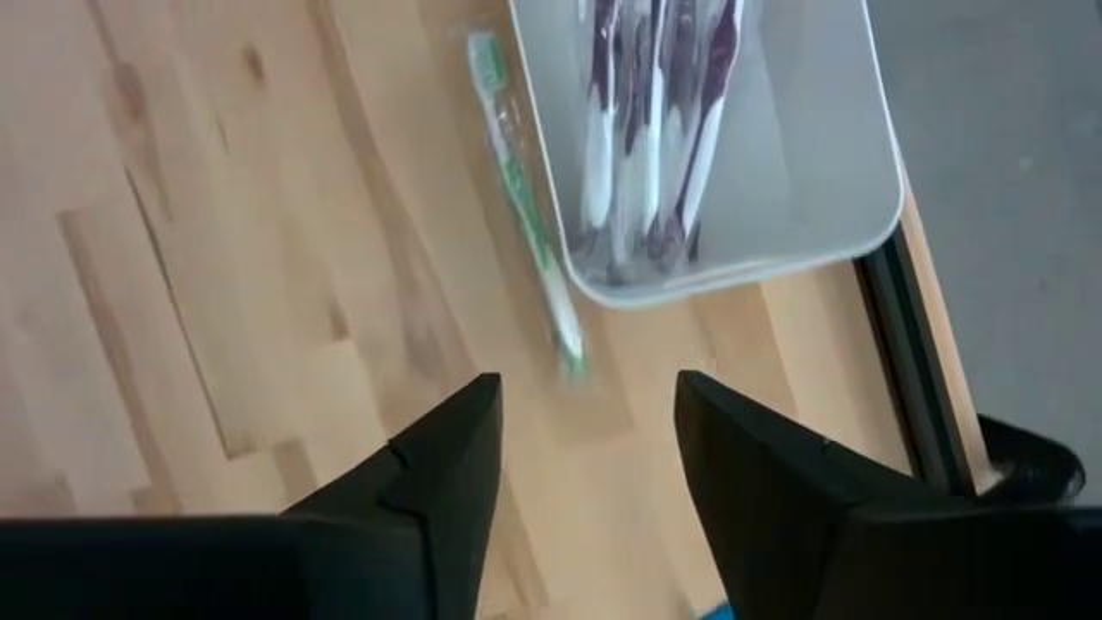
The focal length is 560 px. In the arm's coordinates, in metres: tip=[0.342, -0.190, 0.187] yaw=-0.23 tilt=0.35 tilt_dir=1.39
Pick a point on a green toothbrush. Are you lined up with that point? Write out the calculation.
Green toothbrush: pixel (526, 198)
Where the gripper would land: (574, 339)
Offset right in the picture ≈ -0.026 m
Offset up in the picture ≈ 0.073 m
Picture right, in the arm's axes = (cos(yaw), sin(yaw)) = (cos(-0.23), sin(-0.23)) = (0.974, -0.228)
Picture up, in the arm's axes = (-sin(yaw), cos(yaw)) = (0.228, 0.974)
Move = offset right × picture right + offset up × picture up = -0.026 × (0.974, -0.228) + 0.073 × (0.228, 0.974) = (-0.009, 0.077) m
Goal = tip + move = (0.342, -0.190) + (-0.009, 0.077) = (0.333, -0.113) m
Length of the move = √((-0.009)² + 0.077²) = 0.078 m
Lined up (within 0.02 m)? 0.078 ≥ 0.02, so no
